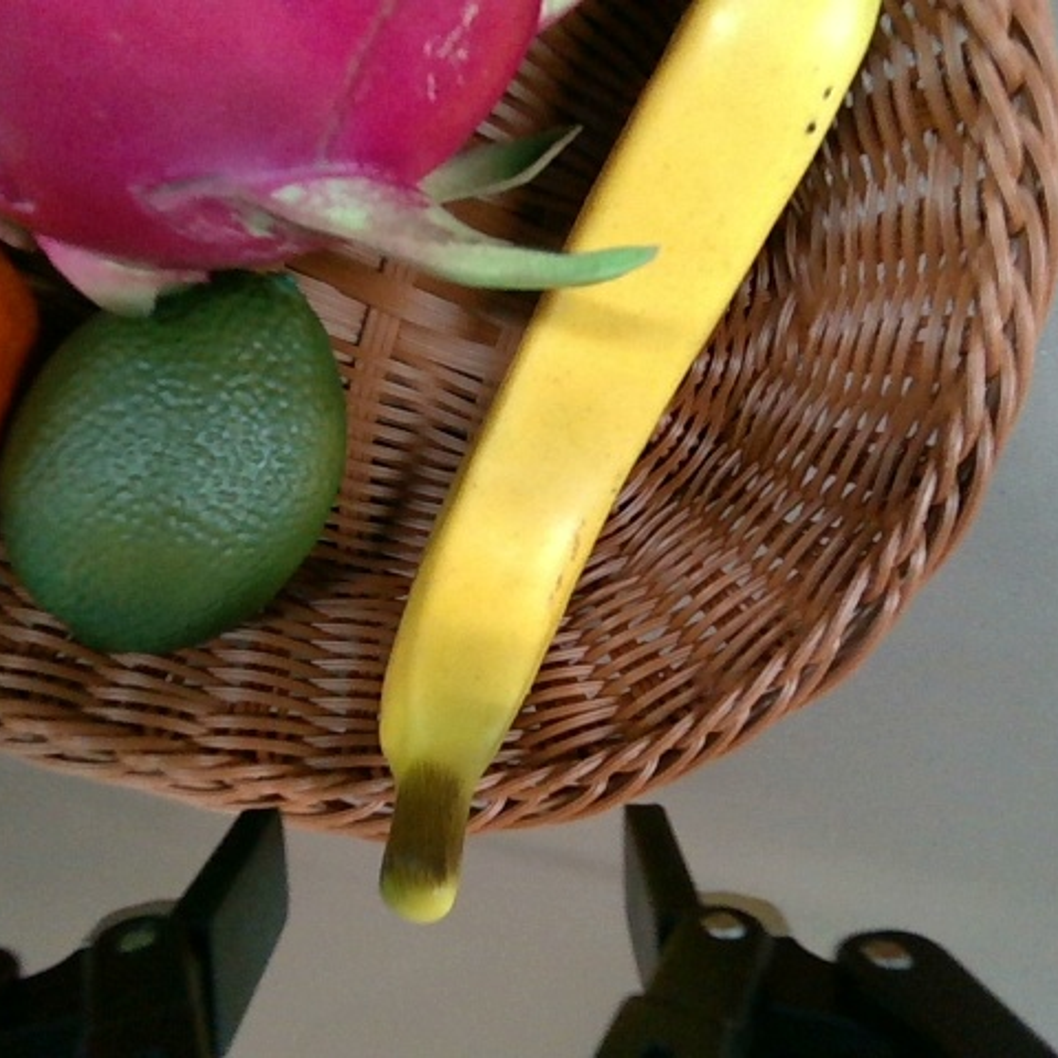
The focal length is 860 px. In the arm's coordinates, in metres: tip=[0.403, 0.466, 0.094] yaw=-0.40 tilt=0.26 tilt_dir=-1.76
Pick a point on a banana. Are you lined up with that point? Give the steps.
Banana: at (741, 98)
Spot straight below the gripper: (453, 843)
Error right in the picture ≈ 0.053 m
Error up in the picture ≈ 0.131 m
Picture right, in the arm's axes = (cos(yaw), sin(yaw)) = (cos(-0.40), sin(-0.40)) = (0.921, -0.389)
Picture up, in the arm's axes = (-sin(yaw), cos(yaw)) = (0.389, 0.921)
Move = error right × picture right + error up × picture up = 0.053 × (0.921, -0.389) + 0.131 × (0.389, 0.921) = (0.100, 0.100) m
Goal = tip + move = (0.403, 0.466) + (0.100, 0.100) = (0.503, 0.566) m
Length of the move = √(0.100² + 0.100²) = 0.141 m
Lined up (within 0.02 m)? 0.141 ≥ 0.02, so no
